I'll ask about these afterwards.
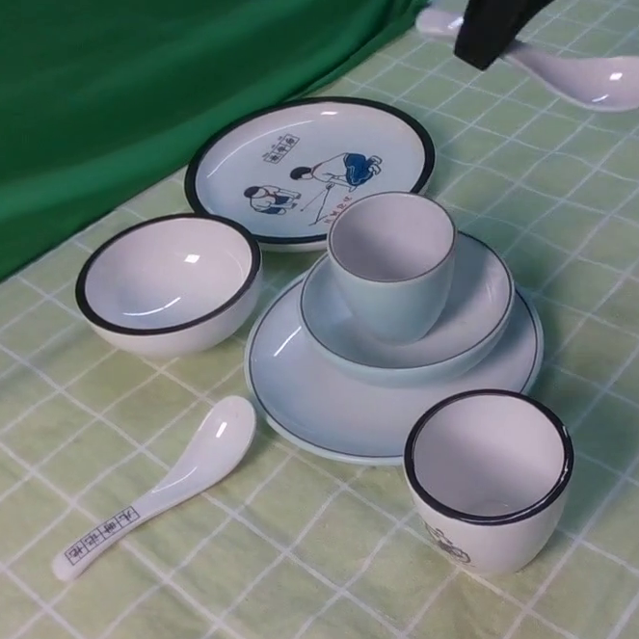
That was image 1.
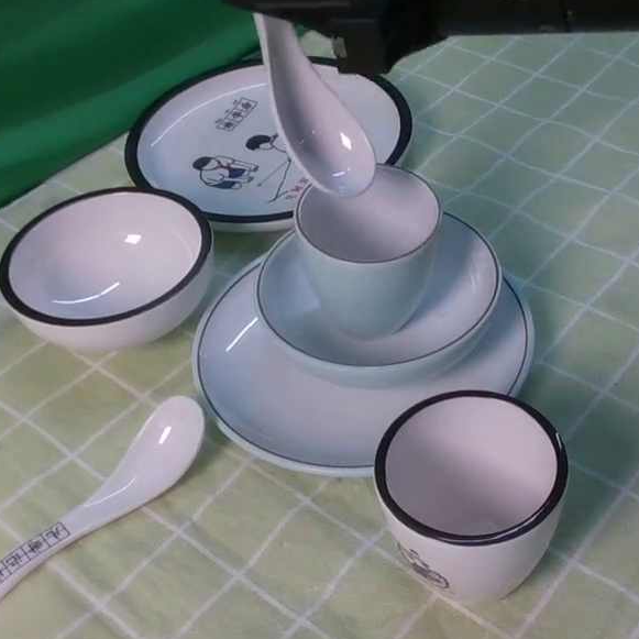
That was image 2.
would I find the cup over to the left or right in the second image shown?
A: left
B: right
B
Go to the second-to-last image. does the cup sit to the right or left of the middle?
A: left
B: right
B
